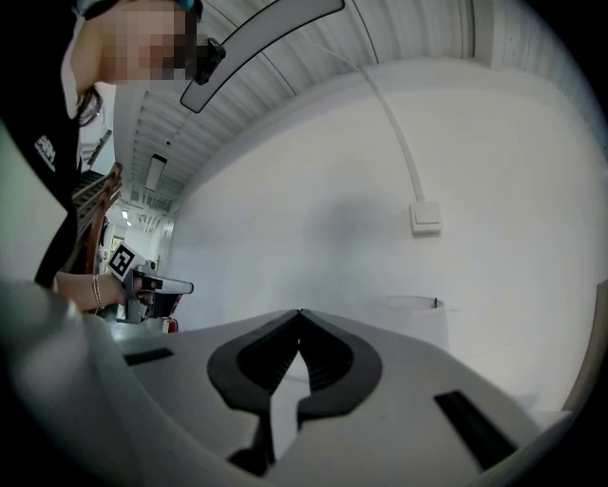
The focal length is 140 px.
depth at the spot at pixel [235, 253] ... 83.2 centimetres.
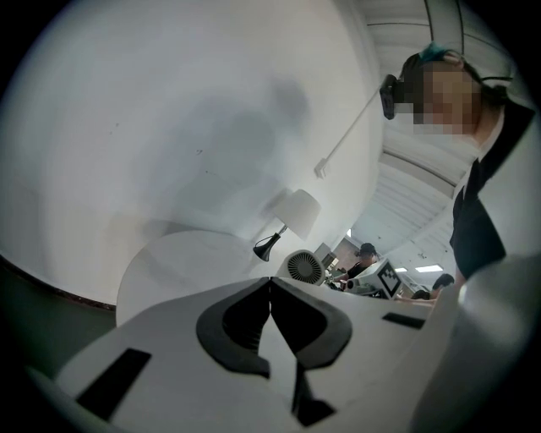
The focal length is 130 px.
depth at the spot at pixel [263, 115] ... 38.8 centimetres.
